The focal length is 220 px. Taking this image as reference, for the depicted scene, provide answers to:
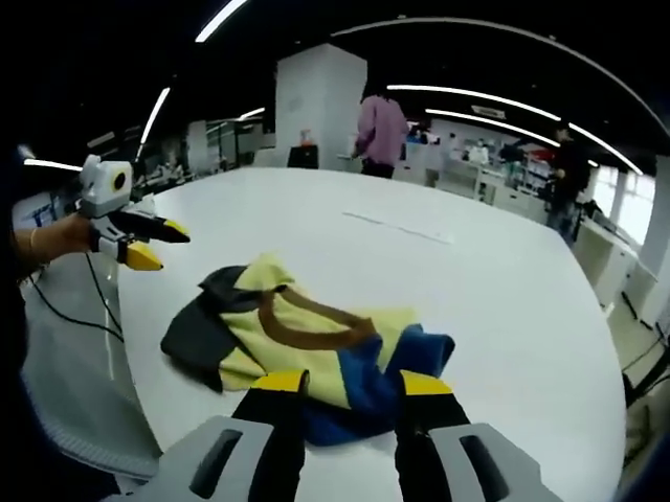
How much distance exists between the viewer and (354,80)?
96.39 inches

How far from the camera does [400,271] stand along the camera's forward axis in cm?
34.7

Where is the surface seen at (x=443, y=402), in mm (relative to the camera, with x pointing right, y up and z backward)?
(40, -55, -75)

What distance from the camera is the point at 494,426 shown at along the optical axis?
13.2 cm

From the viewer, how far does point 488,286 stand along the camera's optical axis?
0.317 metres

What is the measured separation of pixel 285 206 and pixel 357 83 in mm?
3307

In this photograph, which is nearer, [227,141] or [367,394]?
[367,394]

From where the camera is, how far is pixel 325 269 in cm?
34.6

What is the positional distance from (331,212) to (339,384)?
19.37 inches

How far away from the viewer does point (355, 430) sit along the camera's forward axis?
0.143 m

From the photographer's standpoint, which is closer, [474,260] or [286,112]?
[474,260]

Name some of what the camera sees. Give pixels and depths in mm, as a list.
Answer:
- white column [315,104]: 2323 mm
- garment [315,335]: 191 mm
- table [503,272]: 355 mm

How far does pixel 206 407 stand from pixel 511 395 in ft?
0.976

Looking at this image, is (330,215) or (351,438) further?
(330,215)

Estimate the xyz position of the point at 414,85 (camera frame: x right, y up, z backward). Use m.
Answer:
(1.438, 3.981, -3.381)

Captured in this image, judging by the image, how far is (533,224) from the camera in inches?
26.69

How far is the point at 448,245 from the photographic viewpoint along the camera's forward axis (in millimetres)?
438

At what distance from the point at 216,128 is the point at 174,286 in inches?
220.27
